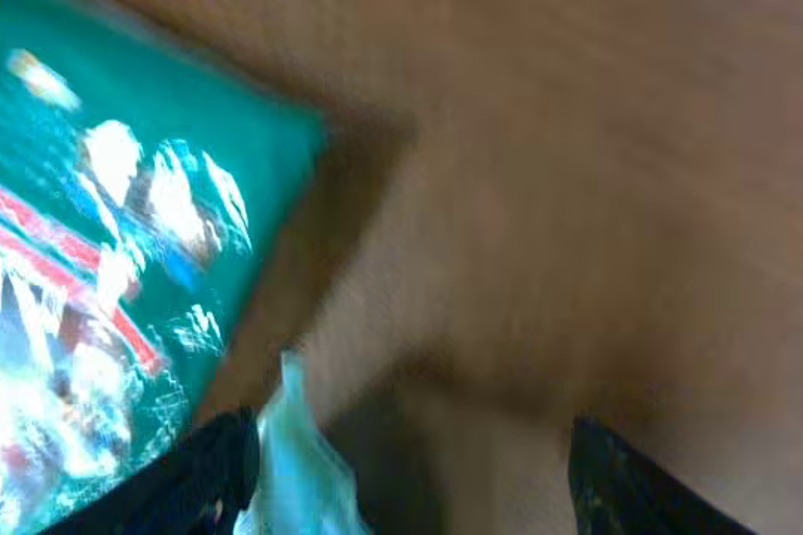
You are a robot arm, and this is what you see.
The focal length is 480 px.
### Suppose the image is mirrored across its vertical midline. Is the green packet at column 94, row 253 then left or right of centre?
right

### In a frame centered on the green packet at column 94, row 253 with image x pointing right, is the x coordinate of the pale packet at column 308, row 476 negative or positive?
positive

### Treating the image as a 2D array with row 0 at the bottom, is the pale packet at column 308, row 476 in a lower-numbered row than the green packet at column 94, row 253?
yes

